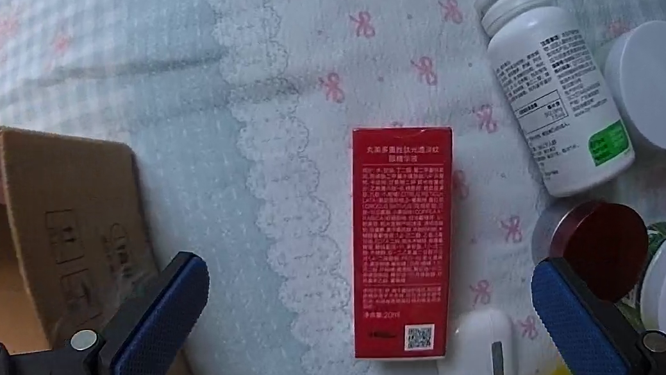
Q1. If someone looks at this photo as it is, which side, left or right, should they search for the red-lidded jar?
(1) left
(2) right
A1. (2)

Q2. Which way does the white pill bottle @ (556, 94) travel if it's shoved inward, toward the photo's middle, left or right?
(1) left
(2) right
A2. (1)

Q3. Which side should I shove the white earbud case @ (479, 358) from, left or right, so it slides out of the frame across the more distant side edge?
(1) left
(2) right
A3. (2)

